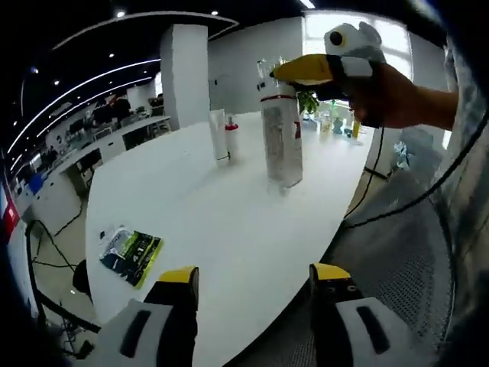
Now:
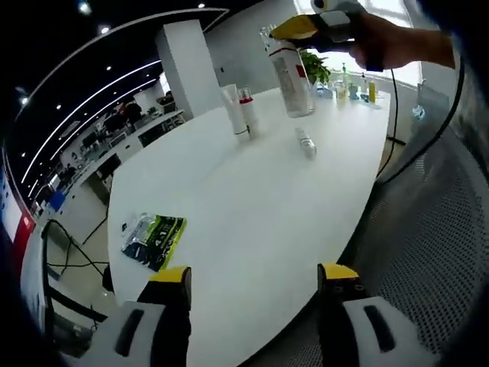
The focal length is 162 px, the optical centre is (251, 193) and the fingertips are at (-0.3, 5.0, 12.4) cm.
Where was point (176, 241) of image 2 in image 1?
[153, 259]
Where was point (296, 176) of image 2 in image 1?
[268, 210]
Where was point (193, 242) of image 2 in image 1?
[170, 262]
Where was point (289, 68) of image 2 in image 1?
[284, 124]
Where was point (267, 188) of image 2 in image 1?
[240, 219]
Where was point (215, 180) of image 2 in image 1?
[192, 203]
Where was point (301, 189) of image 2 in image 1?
[272, 224]
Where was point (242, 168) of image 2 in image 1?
[219, 195]
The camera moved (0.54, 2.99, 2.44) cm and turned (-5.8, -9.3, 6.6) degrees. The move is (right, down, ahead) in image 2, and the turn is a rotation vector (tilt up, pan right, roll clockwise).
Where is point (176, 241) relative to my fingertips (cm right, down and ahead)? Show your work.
Same point in image 1: (153, 259)
Lens distortion: too large to triangulate
Depth by eye ~ 25.2 cm
Right of the camera ~ -13.1 cm
Down from the camera ~ 8.3 cm
From the fingertips = (right, down, depth) - fingertips = (-13.1, 8.3, 25.2) - (-0.3, 5.0, 12.4) = (-12.8, 3.3, 12.8) cm
Would closing now pinch that exact spot? no
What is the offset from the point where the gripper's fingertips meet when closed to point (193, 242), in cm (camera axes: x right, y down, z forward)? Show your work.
Same point in image 1: (170, 262)
Lens distortion: too large to triangulate
Depth by eye ~ 24.4 cm
Right of the camera ~ -9.5 cm
Down from the camera ~ 8.0 cm
From the fingertips = (right, down, depth) - fingertips = (-9.5, 8.0, 24.4) - (-0.3, 5.0, 12.4) = (-9.2, 3.0, 12.0) cm
Would closing now pinch that exact spot? no
